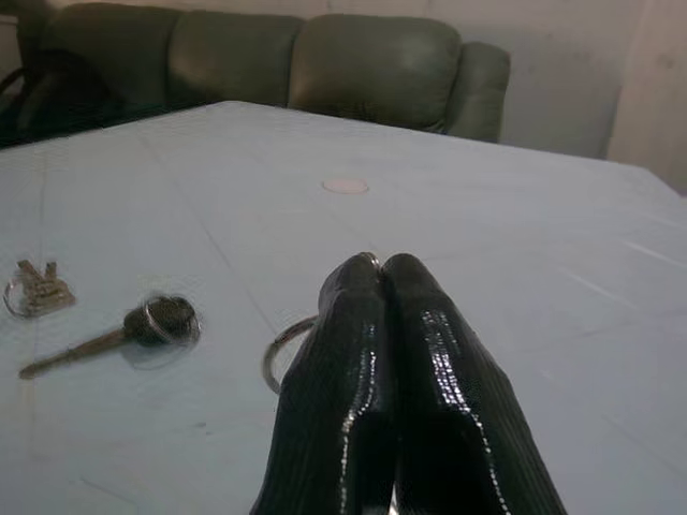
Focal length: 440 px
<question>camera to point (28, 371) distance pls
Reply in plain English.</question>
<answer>The z-distance from the camera to point (28, 371) is 18.3 cm.</answer>
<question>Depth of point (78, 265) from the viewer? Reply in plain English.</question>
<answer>The distance between the lens and point (78, 265) is 25.4 cm.</answer>
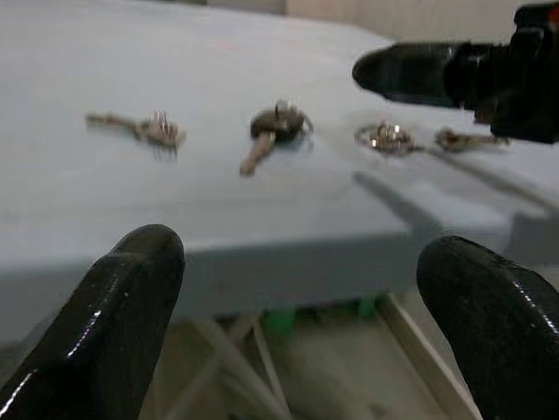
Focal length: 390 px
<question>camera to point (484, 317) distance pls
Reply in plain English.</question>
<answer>The z-distance from the camera to point (484, 317) is 7.5 cm.</answer>
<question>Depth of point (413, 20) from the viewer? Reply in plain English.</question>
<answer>The distance between the lens and point (413, 20) is 92.9 cm.</answer>
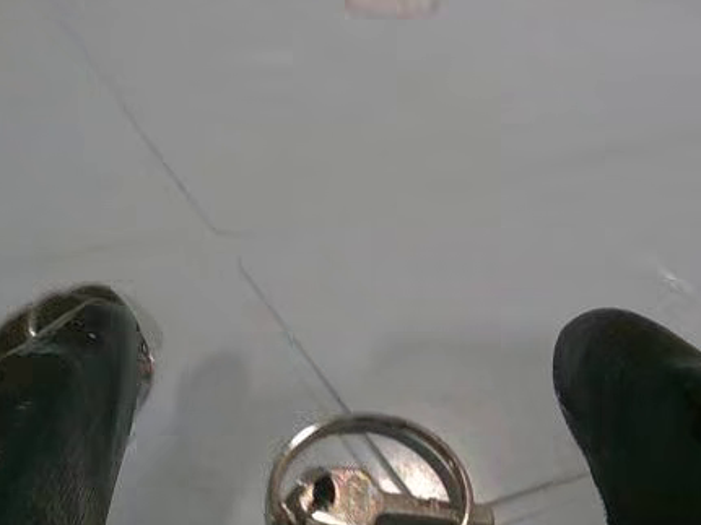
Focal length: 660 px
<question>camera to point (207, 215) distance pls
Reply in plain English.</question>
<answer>The z-distance from the camera to point (207, 215) is 19.3 cm.</answer>
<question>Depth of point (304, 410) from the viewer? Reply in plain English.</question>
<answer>The distance between the lens and point (304, 410) is 14.3 cm.</answer>
